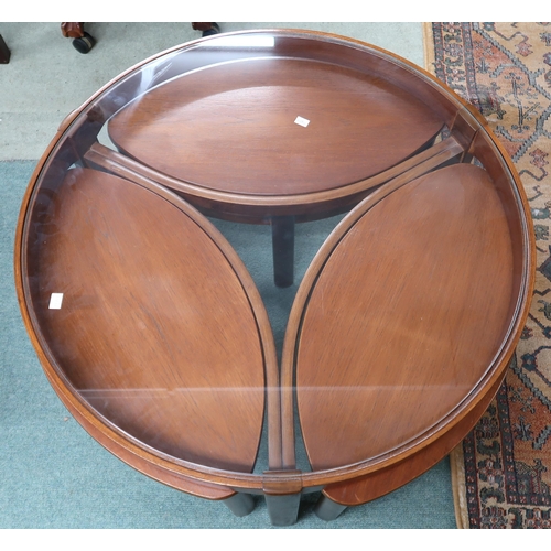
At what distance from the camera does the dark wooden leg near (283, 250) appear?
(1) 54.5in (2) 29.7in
(1)
